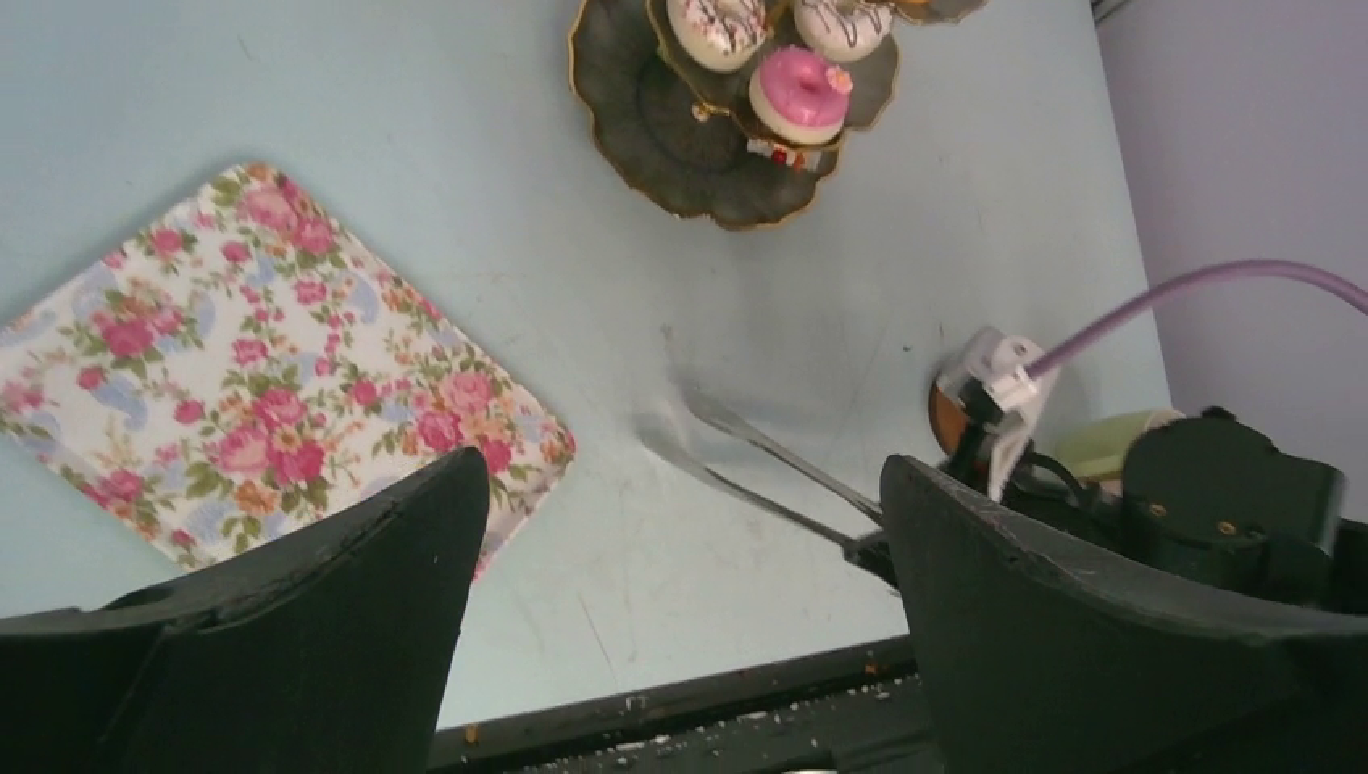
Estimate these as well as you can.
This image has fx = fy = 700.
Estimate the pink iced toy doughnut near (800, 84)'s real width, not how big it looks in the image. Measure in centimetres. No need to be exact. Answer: 7 centimetres
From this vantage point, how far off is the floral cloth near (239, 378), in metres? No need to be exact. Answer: 0.44 metres
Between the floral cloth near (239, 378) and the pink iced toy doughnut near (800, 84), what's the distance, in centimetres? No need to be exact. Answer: 41 centimetres
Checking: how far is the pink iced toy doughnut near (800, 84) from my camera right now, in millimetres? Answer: 458 millimetres
